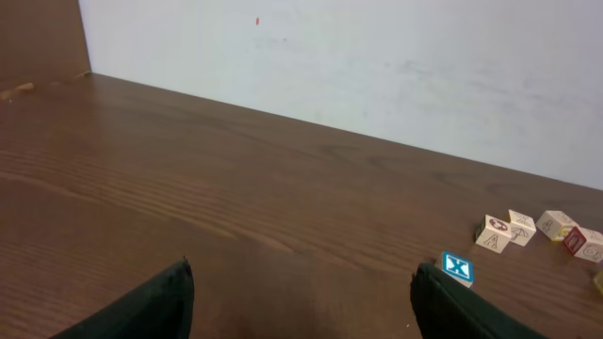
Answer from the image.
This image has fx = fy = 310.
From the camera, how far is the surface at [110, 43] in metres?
0.611 m
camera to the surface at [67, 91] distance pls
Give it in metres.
0.555 m
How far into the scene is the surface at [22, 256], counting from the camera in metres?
0.266 m
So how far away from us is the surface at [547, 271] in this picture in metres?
0.363 m
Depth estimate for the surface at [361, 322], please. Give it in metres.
0.268 m
